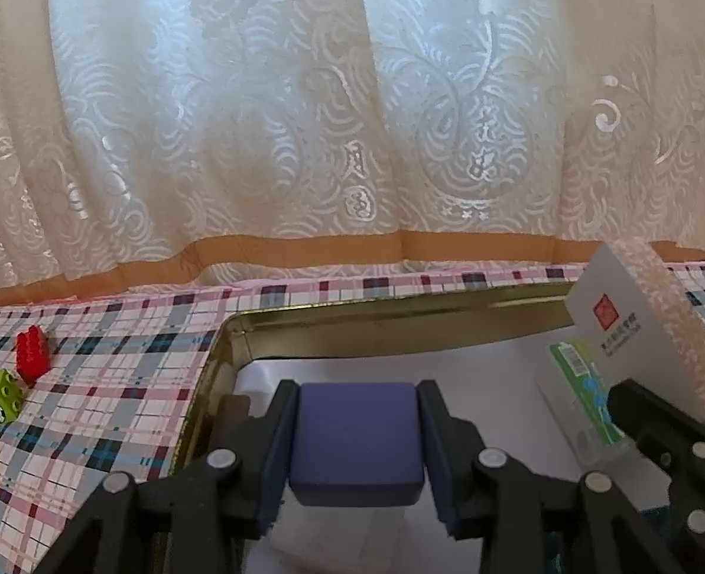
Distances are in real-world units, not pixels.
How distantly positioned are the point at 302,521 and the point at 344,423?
5.4cm

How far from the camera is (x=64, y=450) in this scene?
16.4 cm

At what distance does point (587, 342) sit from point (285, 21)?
262mm

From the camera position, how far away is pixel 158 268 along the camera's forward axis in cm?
31.1

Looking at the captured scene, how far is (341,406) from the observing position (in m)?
0.106

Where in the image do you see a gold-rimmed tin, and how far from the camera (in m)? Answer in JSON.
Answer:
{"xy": [367, 308], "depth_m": 0.205}

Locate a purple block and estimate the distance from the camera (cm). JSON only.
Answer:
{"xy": [356, 444], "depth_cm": 9.6}

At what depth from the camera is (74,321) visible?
0.956ft

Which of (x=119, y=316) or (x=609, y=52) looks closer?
(x=609, y=52)

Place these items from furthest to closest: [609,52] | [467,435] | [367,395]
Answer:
[609,52], [367,395], [467,435]

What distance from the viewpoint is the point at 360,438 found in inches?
3.83

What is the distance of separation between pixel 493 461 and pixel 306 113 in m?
0.250

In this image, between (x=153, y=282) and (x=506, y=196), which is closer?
(x=506, y=196)

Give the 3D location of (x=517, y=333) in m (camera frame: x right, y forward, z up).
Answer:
(0.109, 0.219, -0.030)

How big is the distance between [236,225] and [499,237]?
0.789 feet

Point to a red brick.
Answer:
[31,352]

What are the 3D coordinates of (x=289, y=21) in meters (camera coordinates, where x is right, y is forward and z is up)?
(-0.044, 0.199, 0.184)

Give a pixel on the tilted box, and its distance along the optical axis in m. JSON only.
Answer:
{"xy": [656, 332], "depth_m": 0.088}

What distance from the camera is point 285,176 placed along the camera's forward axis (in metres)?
0.280

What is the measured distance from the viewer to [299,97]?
0.237 metres

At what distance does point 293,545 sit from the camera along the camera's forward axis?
0.108 m
